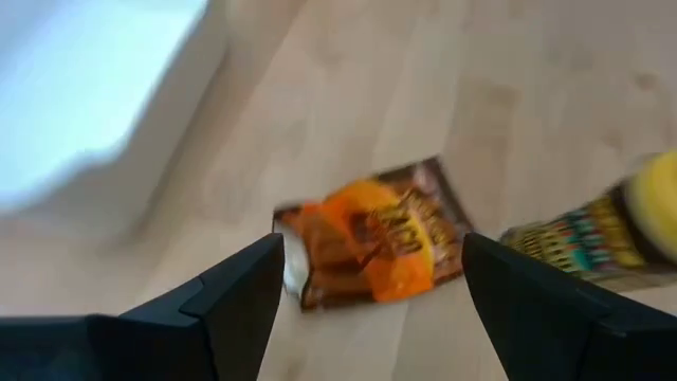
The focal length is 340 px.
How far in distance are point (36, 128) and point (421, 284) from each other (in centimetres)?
25.0

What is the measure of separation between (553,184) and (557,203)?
0.01m

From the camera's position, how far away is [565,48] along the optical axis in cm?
31.0

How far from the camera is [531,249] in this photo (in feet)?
0.60

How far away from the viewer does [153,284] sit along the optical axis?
0.18 meters

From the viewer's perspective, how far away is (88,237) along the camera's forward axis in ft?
0.56

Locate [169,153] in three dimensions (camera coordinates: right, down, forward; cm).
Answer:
(-9.9, -2.3, 19.6)

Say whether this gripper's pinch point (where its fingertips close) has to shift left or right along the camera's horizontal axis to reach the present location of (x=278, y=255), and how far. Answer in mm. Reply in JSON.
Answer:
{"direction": "left", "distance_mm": 28}

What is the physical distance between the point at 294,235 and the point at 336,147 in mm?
82

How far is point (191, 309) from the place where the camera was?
2.38 inches

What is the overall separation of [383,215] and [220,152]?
111 mm

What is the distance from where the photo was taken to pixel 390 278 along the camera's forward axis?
193 millimetres

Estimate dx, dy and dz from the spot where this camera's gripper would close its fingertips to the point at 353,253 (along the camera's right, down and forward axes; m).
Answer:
(-0.003, 0.012, 0.071)

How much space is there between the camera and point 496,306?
3.41 inches

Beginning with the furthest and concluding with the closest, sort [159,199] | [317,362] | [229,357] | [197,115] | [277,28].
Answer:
1. [277,28]
2. [197,115]
3. [159,199]
4. [317,362]
5. [229,357]

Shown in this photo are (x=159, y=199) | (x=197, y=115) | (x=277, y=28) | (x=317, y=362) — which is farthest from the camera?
(x=277, y=28)

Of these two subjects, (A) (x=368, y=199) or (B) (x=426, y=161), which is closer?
(A) (x=368, y=199)

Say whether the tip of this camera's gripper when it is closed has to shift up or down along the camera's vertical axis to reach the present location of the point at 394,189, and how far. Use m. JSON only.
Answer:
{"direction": "up", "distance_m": 0.022}

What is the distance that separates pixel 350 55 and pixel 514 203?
0.17 meters

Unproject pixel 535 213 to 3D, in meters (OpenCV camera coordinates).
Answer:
(0.134, 0.013, 0.235)

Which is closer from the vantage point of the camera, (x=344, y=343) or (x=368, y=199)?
(x=344, y=343)

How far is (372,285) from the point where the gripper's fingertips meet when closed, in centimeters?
8.0

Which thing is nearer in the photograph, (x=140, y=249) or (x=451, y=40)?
(x=140, y=249)

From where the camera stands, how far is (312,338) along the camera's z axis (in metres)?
0.18

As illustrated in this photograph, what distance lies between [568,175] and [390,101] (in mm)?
143

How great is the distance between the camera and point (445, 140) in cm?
24.9

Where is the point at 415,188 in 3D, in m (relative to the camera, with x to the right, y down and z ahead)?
(0.049, -0.003, 0.227)
